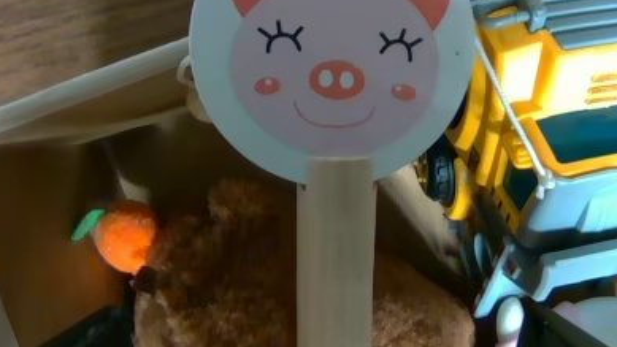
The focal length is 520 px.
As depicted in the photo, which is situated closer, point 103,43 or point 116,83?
point 116,83

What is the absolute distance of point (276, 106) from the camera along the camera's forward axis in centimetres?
8.8

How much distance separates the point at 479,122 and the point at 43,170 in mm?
117

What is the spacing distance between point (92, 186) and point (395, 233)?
110 millimetres

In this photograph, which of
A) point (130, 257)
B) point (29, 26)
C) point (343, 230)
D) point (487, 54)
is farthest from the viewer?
point (29, 26)

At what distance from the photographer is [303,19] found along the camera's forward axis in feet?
0.28

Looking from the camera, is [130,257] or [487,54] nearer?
[487,54]

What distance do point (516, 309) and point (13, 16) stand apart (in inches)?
7.99

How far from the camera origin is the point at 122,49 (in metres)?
0.20

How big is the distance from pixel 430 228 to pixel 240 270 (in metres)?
0.09

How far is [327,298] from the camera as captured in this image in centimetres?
9.8

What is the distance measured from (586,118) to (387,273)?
6.3 cm

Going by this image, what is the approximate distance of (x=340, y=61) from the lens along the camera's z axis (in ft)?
0.28

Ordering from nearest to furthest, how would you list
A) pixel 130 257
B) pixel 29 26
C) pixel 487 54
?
pixel 487 54, pixel 130 257, pixel 29 26

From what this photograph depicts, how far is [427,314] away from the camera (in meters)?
0.13

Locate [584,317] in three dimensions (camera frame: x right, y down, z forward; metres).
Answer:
(0.077, 0.040, 0.144)

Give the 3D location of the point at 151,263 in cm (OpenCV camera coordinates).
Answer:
(-4.5, 2.6, 15.0)

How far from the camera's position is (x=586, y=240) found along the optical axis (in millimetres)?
124

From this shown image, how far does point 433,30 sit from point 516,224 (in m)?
0.07

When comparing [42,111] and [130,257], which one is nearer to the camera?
[42,111]

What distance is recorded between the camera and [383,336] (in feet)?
0.41

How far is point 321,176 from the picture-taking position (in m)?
0.09

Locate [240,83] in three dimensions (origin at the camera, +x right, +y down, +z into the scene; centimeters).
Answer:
(-1.2, -1.5, 8.8)
